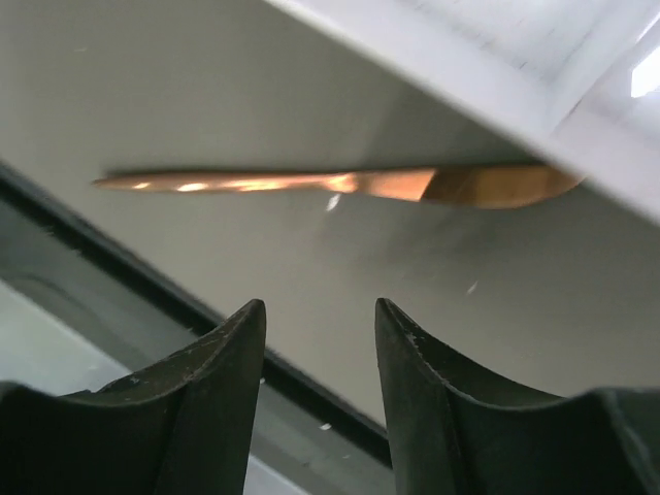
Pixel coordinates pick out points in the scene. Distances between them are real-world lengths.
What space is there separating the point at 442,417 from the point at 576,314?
0.102 metres

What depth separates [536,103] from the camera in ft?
0.335

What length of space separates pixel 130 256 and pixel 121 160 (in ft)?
0.249

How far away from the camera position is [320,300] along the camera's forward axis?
19.3 cm

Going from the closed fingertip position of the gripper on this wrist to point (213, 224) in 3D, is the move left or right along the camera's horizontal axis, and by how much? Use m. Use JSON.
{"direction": "left", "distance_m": 0.051}

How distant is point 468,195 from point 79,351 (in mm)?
379

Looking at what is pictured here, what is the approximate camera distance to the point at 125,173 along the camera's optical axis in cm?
19.6

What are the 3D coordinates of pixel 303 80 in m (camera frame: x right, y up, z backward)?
(-0.008, 0.055, -0.130)

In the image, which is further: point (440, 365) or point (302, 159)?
point (302, 159)

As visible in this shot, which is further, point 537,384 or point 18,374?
point 18,374

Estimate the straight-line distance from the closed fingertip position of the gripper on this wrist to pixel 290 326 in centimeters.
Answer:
7.3

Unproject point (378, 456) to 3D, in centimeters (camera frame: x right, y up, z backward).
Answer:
(3.3, -13.8, -27.0)

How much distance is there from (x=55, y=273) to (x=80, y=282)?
2.6 cm

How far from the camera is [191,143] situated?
166 mm

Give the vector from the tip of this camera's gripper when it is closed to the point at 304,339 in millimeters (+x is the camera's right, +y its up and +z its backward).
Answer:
(-10, -28, -70)

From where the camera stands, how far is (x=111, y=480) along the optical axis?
4.8cm

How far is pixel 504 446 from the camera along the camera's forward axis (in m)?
0.049

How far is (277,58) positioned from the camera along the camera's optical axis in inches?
5.06

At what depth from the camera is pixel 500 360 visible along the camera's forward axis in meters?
0.169

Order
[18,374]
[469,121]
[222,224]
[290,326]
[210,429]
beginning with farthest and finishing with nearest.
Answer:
[18,374]
[290,326]
[222,224]
[469,121]
[210,429]

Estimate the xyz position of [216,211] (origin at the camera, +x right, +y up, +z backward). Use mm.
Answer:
(-52, 18, -186)

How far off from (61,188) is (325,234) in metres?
0.165

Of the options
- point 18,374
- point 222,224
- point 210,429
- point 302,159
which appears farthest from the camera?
point 18,374

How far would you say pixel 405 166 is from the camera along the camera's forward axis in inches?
5.25

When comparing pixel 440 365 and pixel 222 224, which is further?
pixel 222 224

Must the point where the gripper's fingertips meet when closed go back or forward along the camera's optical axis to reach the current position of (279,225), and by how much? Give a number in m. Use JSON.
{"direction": "forward", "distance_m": 0.025}

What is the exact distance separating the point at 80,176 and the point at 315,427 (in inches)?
8.28
